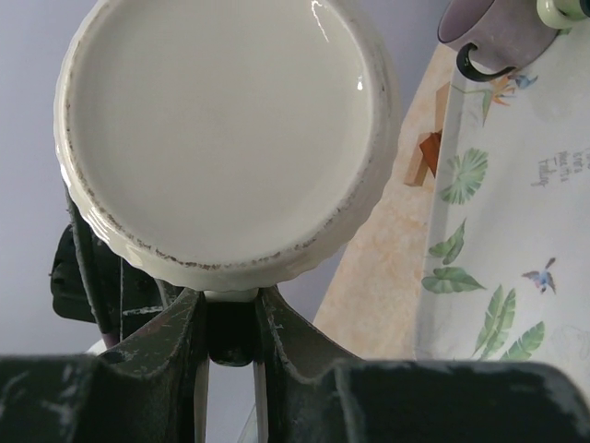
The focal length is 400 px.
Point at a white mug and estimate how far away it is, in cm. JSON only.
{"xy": [229, 114], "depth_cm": 9.5}
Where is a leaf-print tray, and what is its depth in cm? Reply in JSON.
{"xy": [527, 283], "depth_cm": 35.3}
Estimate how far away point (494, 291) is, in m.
0.382
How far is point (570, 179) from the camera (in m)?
0.347
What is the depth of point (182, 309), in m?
0.103
